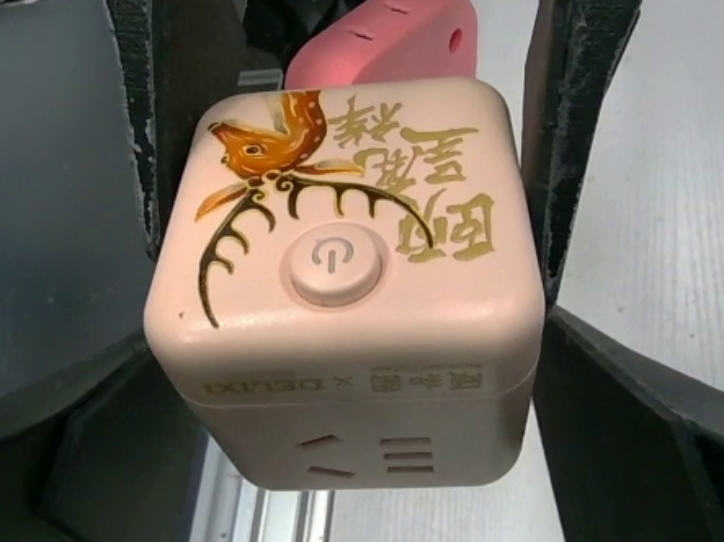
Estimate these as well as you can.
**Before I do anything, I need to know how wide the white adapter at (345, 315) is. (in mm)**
54 millimetres

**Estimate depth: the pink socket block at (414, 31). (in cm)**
14.0 centimetres

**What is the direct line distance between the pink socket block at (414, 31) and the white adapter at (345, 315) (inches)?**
3.1 inches

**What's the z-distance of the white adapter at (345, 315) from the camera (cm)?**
8.4 centimetres

